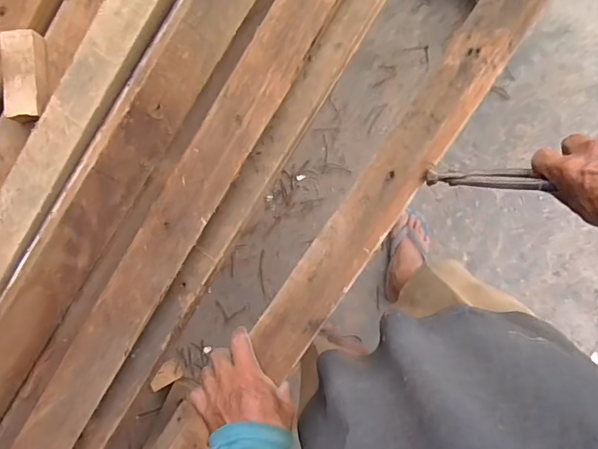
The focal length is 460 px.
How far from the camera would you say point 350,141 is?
1.29m

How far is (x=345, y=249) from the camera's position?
516mm

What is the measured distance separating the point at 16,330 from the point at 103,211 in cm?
15.7

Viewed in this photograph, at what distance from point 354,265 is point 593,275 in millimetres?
1061

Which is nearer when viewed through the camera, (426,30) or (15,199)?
(15,199)

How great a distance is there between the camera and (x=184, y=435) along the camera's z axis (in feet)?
1.77

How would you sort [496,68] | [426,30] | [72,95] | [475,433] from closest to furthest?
[475,433]
[72,95]
[496,68]
[426,30]

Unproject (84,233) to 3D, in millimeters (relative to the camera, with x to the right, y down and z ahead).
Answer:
(-228, 9, 475)

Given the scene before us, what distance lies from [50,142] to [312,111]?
0.28 meters

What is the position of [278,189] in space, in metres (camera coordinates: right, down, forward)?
(-0.062, -0.099, 1.303)

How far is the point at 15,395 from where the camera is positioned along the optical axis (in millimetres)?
502

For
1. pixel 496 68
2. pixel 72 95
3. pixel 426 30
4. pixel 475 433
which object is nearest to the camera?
pixel 475 433

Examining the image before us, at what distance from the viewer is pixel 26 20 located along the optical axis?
1.607ft

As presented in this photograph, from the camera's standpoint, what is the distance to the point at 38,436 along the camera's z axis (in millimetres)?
487

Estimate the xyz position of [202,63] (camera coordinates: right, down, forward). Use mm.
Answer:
(-102, -169, 483)

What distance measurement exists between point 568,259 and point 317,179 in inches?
27.54

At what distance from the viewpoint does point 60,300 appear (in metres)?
0.49

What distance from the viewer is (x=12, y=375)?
489mm

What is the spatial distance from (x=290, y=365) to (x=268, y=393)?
4.4cm

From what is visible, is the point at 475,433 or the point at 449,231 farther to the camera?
the point at 449,231

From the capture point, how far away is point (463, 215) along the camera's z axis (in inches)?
51.70

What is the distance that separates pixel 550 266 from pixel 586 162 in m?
1.00

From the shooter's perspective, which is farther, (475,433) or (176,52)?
(176,52)
